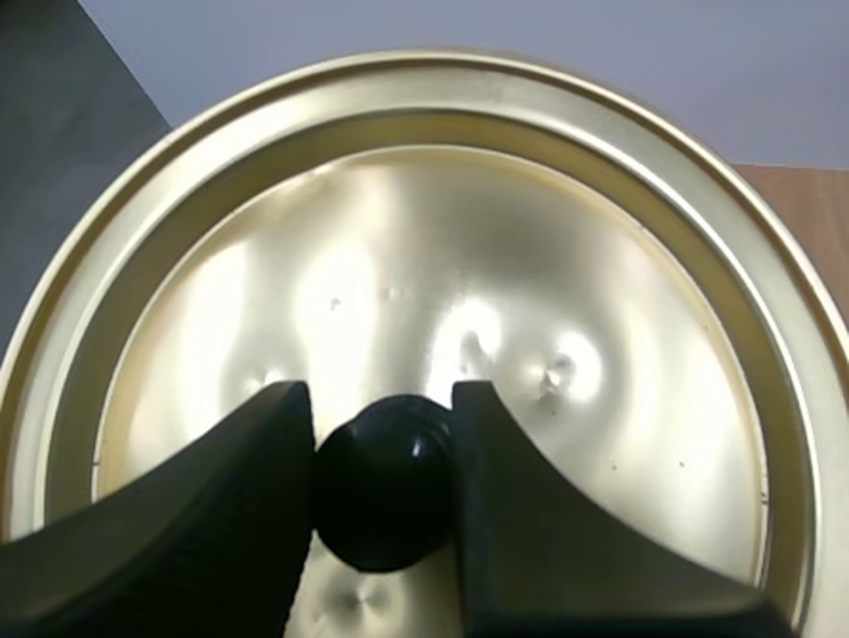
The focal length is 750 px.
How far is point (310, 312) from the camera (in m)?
0.151
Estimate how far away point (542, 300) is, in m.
0.146
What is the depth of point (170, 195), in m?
0.150
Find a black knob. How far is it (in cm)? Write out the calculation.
Pixel: (386, 484)
Endpoints: (382, 400), (382, 572)
Apparent size = 572 - 400 = 172 px
Actual size: about 2.6 cm
Depth = focal length * actual size / apparent size = 750 * 2.6 / 172 = 11.3 cm
